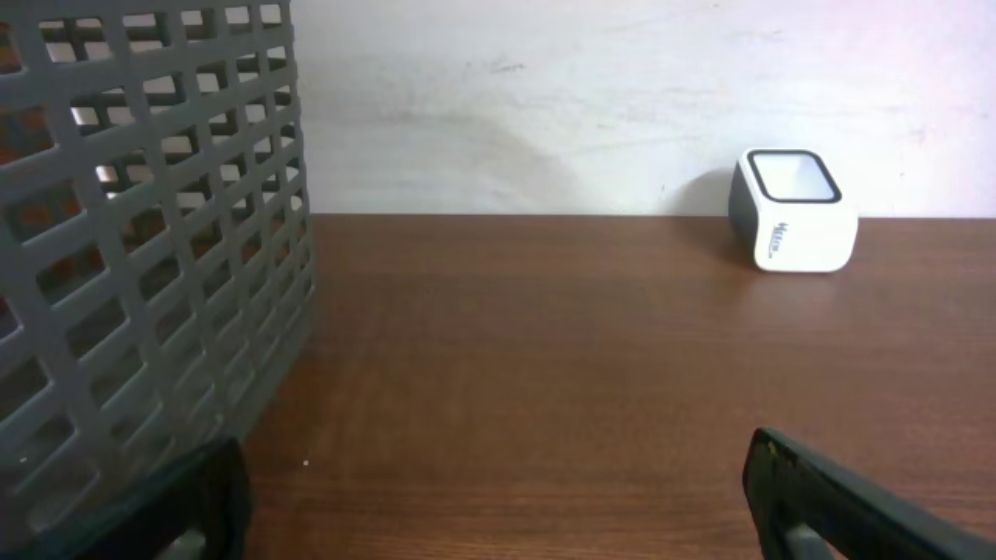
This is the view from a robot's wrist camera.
Question: sideways offset the grey basket at (157, 241) vs gripper
[inches] Reply in plain English.
Answer: 5.5 inches left.

Question: In gripper-forward terms, how far away is the grey basket at (157, 241) from the tips in inches? Reply in plain English.
Answer: Still 4.7 inches.

